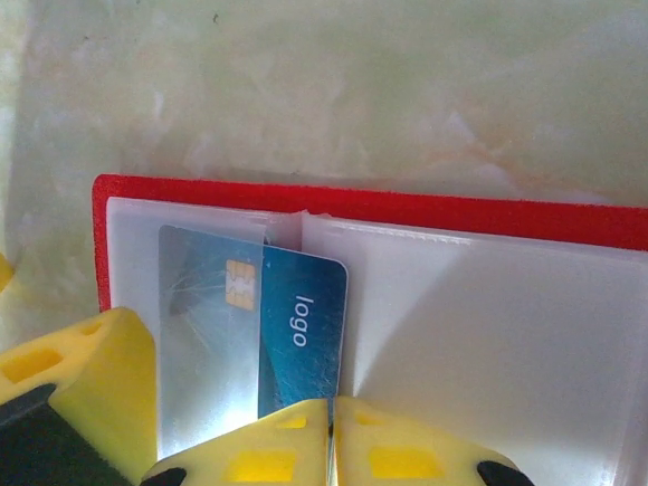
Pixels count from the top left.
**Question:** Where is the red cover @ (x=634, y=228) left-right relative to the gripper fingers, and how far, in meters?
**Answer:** 0.049m right

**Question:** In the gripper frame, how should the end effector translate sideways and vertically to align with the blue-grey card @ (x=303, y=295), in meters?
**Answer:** 0.006m left, then 0.023m up

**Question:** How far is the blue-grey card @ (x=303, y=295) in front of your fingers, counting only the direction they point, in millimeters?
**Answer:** 12mm

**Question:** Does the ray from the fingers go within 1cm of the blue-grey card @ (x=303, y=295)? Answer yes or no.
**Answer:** No

